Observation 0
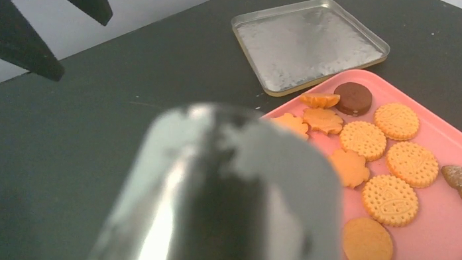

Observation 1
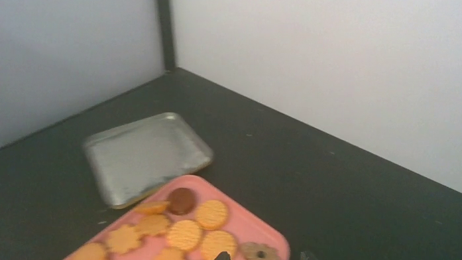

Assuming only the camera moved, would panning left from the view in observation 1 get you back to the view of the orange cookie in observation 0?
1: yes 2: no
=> 1
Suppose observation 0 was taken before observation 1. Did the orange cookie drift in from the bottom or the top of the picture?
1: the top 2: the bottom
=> 1
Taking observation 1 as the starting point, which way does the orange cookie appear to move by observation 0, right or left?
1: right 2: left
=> 1
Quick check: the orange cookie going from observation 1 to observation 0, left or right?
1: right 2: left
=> 1
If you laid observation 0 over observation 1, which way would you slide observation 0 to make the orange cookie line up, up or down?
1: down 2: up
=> 1
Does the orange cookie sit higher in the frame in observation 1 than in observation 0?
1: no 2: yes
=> 1
